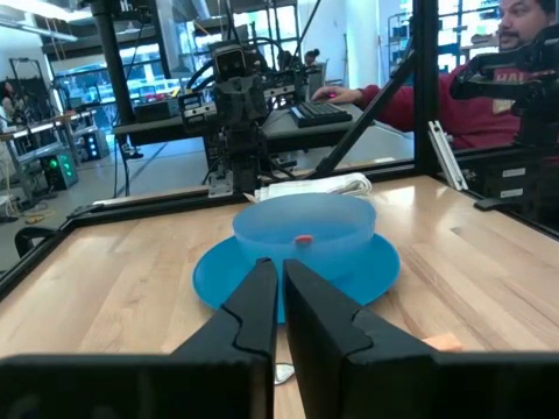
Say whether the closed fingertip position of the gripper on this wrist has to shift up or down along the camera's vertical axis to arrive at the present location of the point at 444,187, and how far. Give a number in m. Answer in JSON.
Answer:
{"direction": "up", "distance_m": 0.058}

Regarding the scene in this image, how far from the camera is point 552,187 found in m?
0.818

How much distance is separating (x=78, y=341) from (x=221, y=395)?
43.3cm

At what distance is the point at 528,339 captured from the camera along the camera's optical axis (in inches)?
13.20

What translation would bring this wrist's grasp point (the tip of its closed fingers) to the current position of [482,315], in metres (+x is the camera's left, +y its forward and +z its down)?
(-0.189, 0.258, 0.080)

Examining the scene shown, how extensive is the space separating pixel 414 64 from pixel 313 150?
0.440 meters

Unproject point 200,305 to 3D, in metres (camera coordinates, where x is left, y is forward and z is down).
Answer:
(0.092, 0.434, 0.113)

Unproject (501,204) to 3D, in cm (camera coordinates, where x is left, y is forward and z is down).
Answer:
(-32.8, 58.9, -0.8)

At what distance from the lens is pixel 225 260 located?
50.3 centimetres

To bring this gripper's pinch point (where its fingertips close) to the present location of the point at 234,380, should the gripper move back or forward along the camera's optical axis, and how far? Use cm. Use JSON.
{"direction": "back", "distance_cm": 7.5}

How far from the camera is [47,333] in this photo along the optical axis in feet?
1.343

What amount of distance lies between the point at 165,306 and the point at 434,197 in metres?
0.477

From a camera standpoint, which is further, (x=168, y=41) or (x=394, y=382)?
(x=168, y=41)

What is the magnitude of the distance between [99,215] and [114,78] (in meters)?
0.590

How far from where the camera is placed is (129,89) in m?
1.161

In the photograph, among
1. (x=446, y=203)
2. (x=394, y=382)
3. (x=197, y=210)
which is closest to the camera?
(x=394, y=382)

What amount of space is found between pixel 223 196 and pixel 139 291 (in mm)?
316

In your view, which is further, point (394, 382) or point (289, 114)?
point (289, 114)

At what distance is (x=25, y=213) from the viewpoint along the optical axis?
355.9cm

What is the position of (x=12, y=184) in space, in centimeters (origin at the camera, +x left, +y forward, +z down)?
(299.1, 395.4, -28.2)

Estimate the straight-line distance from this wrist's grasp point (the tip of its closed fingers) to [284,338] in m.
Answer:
0.278

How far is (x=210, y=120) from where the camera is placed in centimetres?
59.4

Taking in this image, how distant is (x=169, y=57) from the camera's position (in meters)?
1.066

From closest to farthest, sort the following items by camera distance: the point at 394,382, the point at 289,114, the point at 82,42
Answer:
the point at 394,382 < the point at 289,114 < the point at 82,42

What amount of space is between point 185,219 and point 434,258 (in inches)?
17.14

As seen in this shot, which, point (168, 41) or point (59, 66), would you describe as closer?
point (168, 41)

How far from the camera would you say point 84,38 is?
177.27 inches
